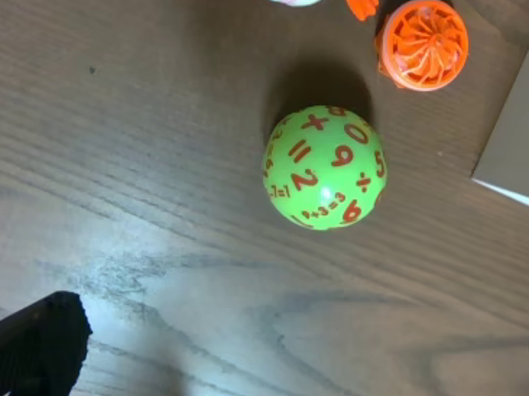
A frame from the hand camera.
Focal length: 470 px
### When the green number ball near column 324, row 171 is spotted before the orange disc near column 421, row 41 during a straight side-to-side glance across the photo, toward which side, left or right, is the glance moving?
right

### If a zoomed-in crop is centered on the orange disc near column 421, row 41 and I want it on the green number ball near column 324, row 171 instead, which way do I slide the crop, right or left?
left

